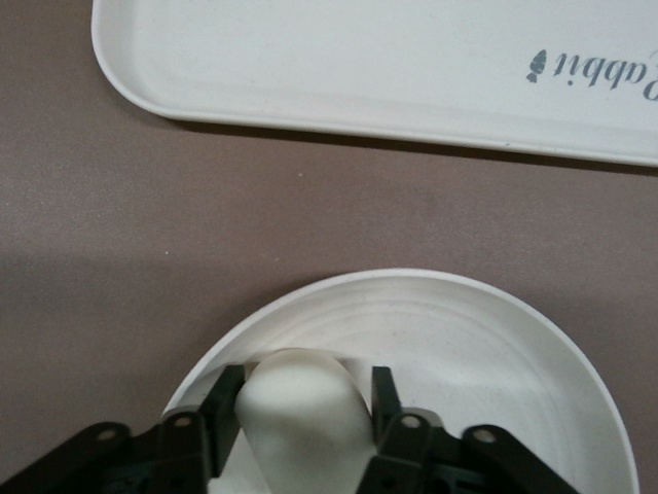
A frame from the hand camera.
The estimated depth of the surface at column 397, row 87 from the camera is 6.9 in.
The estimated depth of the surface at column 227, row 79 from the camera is 6.5 in.
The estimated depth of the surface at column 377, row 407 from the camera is 5.2 in.
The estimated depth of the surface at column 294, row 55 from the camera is 6.7 in.
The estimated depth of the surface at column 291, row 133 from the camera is 6.8 in.
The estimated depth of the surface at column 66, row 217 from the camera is 6.3 in.
